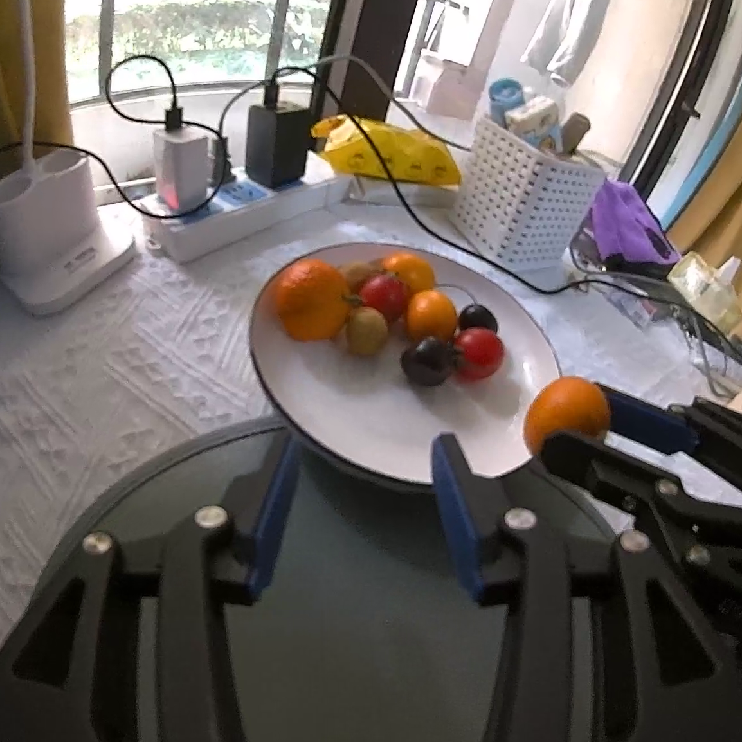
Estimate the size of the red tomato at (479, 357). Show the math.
Physical span: about 2.9 cm
Edges: (477, 327), (482, 378)
Span in the image = sqrt((482 - 477)^2 + (378 - 327)^2) = 51 px
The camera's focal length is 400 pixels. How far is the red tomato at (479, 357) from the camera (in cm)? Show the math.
Distance from the camera = focal length * physical span / span in the image = 400 * 2.9 / 51 = 22.7 cm
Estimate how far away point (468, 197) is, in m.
0.34
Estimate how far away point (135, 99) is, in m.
1.22
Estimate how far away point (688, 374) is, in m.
0.29
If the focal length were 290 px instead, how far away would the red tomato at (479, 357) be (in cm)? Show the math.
Distance from the camera = focal length * physical span / span in the image = 290 * 2.9 / 51 = 16.5 cm
